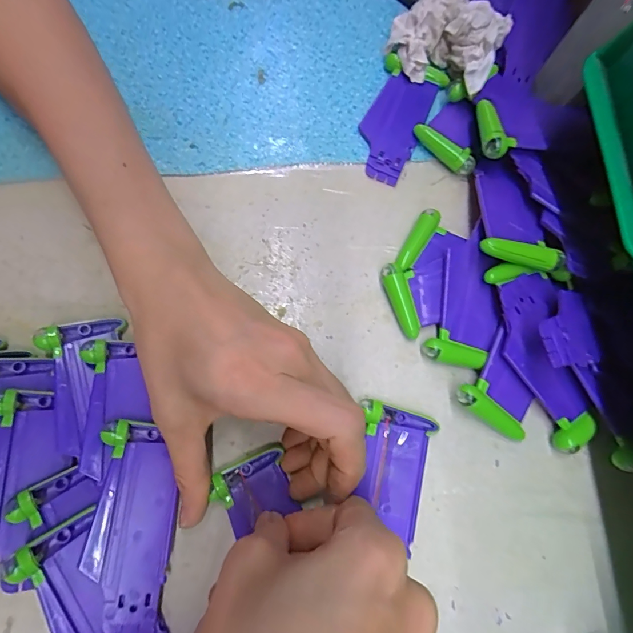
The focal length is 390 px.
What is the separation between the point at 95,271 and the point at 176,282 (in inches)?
2.94

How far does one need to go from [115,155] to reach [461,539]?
26.6cm

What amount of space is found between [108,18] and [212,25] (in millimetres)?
72

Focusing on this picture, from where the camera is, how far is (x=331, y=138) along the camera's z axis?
25.9 centimetres

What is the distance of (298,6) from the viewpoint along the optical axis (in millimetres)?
277

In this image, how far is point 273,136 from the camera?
255 millimetres

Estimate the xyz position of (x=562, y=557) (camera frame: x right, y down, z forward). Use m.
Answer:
(0.125, 0.123, 0.212)

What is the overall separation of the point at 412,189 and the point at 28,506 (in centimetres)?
27.1

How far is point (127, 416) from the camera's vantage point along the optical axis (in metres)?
0.20

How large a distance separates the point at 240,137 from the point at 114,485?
216mm

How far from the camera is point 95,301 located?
0.22 m

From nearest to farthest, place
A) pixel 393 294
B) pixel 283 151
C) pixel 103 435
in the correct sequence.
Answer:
pixel 103 435
pixel 393 294
pixel 283 151

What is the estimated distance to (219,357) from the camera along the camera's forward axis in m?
0.17

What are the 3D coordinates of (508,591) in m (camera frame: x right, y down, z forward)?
(0.095, 0.137, 0.207)

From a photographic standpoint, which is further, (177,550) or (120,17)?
(120,17)

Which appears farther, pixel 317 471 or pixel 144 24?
pixel 144 24

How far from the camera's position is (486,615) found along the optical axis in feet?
0.67

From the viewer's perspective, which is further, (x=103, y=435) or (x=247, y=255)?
(x=247, y=255)

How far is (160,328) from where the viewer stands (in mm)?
178

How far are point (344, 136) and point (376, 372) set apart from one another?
6.11 inches

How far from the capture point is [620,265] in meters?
0.22

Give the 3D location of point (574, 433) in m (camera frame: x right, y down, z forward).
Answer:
(0.134, 0.061, 0.217)

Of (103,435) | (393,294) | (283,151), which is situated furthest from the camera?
(283,151)
